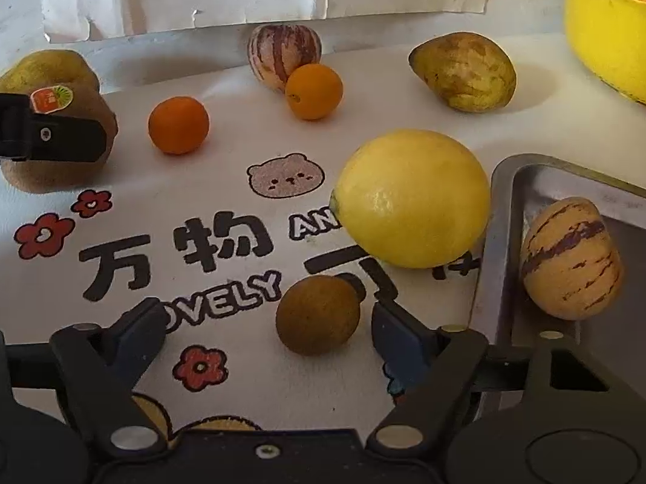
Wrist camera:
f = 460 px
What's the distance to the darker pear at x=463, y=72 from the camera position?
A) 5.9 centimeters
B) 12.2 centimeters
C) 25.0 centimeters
C
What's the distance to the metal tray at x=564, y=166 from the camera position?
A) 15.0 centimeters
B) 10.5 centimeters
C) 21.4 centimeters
C
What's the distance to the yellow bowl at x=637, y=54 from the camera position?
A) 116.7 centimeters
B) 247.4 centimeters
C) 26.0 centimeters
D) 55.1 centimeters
C
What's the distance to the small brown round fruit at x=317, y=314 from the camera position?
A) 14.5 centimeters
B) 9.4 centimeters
A
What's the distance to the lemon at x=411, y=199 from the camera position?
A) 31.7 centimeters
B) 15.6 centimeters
B
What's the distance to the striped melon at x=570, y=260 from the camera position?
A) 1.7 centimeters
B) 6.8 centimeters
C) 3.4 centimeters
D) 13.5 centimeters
D
